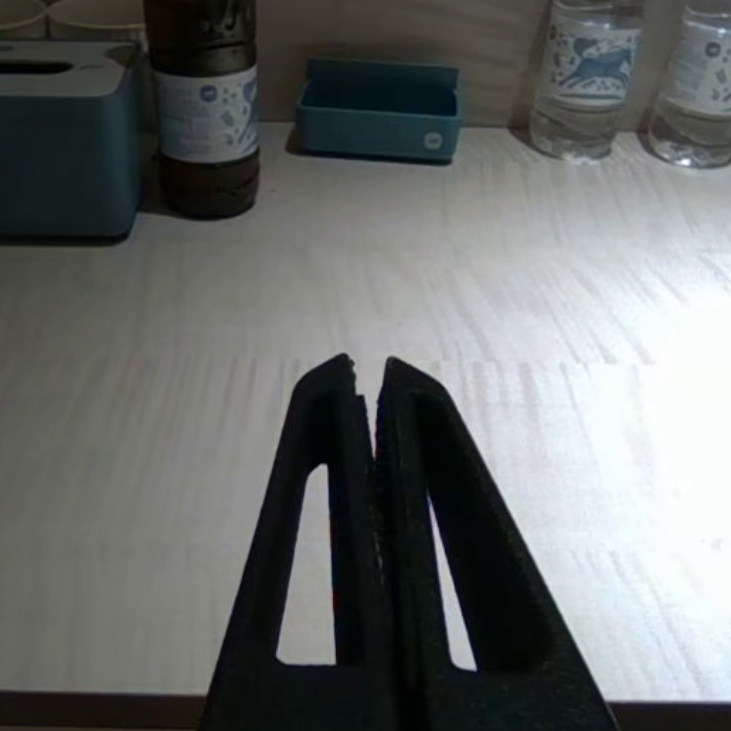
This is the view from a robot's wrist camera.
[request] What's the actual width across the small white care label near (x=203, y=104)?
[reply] 2 inches.
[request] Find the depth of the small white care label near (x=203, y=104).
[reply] 21 inches.
